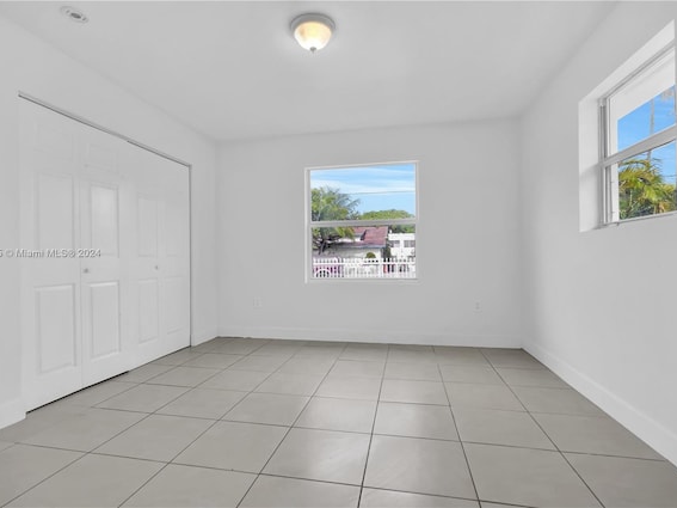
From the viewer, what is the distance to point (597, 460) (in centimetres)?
184

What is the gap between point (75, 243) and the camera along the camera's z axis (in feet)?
8.98

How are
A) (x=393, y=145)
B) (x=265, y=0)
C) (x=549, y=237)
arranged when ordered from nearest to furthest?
1. (x=265, y=0)
2. (x=549, y=237)
3. (x=393, y=145)

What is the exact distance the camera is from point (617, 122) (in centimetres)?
256

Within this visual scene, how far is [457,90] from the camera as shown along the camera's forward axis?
11.1ft

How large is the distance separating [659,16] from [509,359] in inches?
113

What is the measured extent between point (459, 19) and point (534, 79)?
49.0 inches

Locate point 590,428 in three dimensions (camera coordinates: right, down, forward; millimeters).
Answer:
(1482, 1028, 2178)

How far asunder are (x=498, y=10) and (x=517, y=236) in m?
2.44

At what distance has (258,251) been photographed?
4639mm

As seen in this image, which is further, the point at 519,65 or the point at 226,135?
the point at 226,135

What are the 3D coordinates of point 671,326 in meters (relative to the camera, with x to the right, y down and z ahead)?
(1.66, 0.36, 1.85)

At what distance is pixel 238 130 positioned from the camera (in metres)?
4.34

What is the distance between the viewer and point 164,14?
7.40 feet

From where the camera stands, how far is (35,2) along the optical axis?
2125 mm

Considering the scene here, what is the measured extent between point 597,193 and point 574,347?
3.88ft

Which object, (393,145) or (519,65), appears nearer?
(519,65)

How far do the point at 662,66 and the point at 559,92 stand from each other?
3.25 ft

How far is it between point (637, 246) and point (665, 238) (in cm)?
24

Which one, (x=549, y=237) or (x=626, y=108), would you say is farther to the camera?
(x=549, y=237)

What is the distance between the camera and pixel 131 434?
6.85 ft

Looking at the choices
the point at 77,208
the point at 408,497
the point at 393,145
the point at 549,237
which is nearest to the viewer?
the point at 408,497

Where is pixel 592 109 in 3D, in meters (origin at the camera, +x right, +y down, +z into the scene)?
(1.88, -1.07, 2.74)
